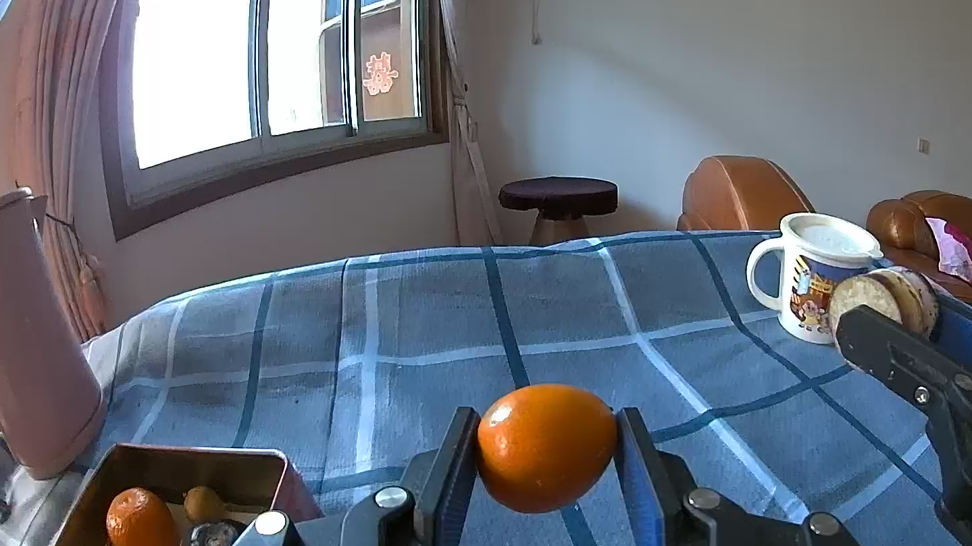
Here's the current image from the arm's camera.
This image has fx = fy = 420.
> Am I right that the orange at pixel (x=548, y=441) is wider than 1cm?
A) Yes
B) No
A)
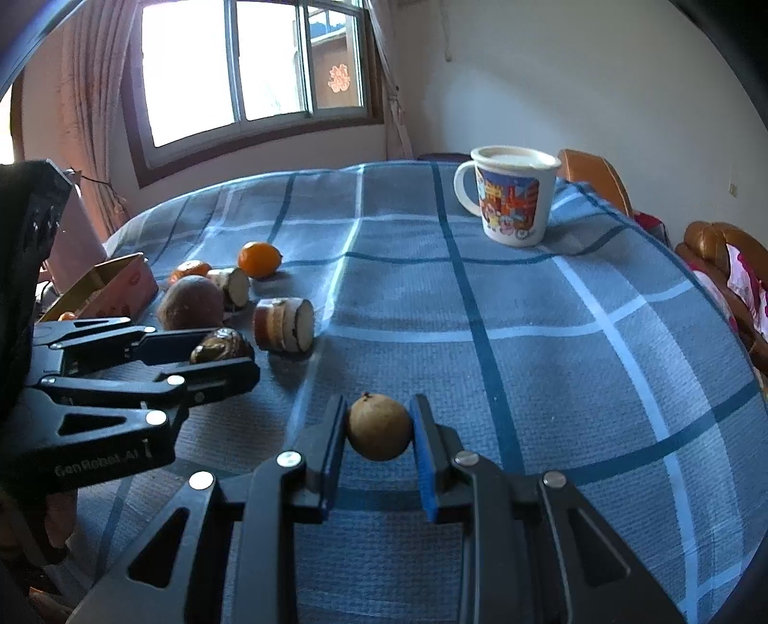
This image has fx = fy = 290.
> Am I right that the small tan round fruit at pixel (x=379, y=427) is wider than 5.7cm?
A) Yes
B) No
B)
